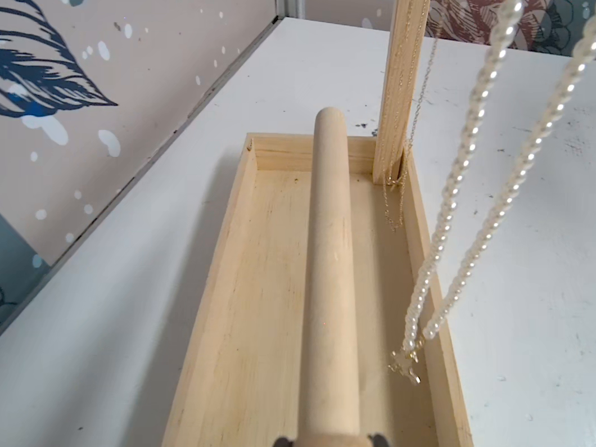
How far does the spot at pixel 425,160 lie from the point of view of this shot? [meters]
Depth: 0.386 meters.
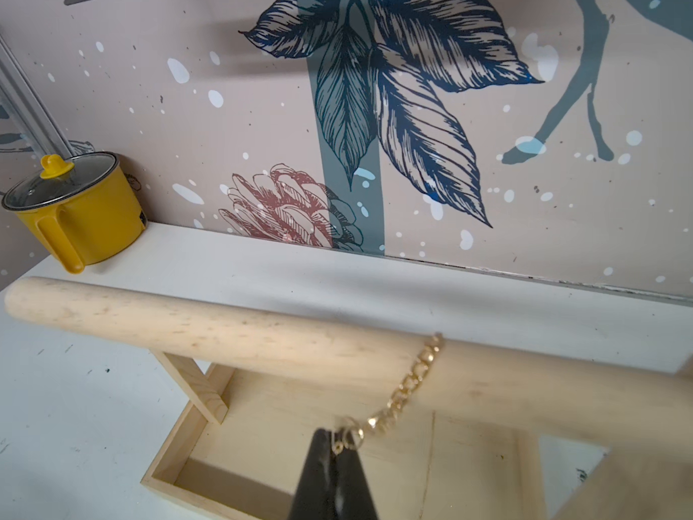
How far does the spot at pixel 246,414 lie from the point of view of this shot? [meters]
Depth: 0.345 meters.
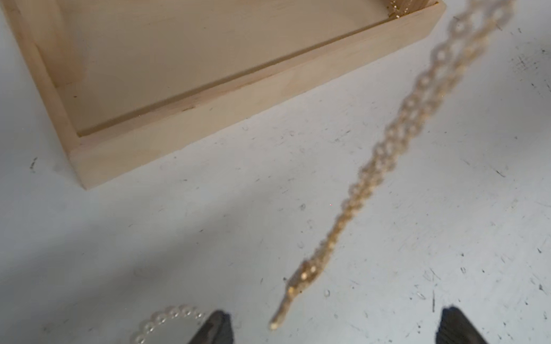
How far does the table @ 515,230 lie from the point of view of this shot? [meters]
Depth: 0.247 meters.
